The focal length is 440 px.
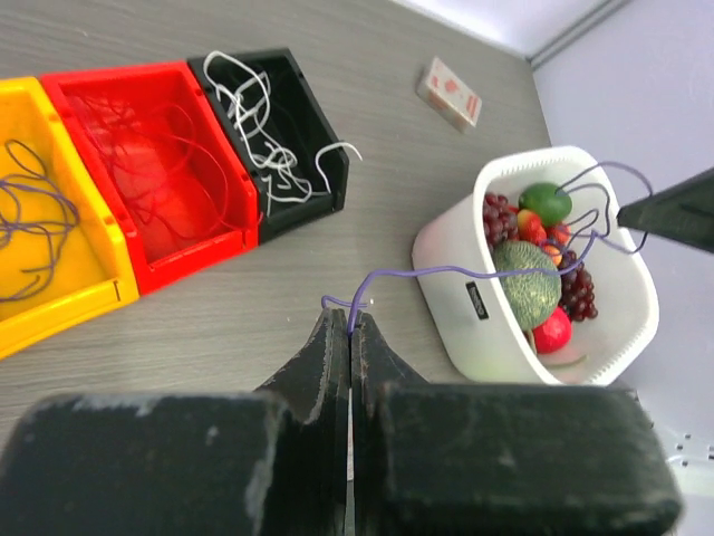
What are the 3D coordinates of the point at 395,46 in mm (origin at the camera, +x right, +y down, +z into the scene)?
(60, -362, 704)

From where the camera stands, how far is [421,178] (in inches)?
25.50

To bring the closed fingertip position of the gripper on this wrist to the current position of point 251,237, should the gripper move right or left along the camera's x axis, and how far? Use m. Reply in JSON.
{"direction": "left", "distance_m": 0.100}

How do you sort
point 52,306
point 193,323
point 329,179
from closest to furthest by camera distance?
point 52,306 < point 193,323 < point 329,179

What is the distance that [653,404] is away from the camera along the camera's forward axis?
31.01 inches

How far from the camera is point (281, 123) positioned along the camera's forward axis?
0.515 m

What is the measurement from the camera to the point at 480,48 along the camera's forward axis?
84.7 centimetres

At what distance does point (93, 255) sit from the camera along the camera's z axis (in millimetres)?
381

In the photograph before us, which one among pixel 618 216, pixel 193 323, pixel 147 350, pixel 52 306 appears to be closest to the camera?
pixel 618 216

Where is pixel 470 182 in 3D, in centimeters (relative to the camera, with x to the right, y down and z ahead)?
(18.2, -14.2, 71.0)

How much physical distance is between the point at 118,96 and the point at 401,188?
14.29 inches

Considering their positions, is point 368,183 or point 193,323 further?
point 368,183

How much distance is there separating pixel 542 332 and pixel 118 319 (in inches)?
20.15

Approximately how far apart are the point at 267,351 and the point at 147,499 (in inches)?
17.00

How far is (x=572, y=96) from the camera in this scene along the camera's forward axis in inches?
36.01

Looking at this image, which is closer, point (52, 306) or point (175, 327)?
point (52, 306)

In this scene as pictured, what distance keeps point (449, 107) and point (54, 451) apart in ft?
2.438

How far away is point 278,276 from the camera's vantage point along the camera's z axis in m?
0.478

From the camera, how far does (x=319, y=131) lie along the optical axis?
1.561 ft

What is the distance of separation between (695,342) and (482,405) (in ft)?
2.972

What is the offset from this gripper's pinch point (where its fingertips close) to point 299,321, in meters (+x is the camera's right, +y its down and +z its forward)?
(-0.060, 0.037, 0.328)

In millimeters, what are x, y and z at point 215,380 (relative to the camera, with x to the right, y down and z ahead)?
(-135, 104, 413)

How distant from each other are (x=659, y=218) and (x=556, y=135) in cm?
73.8

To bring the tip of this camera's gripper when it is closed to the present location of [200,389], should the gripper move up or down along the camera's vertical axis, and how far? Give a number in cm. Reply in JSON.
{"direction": "down", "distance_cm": 9.2}

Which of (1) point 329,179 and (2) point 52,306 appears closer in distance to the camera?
(2) point 52,306

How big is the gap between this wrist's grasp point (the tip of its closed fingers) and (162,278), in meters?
0.281

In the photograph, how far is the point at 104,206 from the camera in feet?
1.075
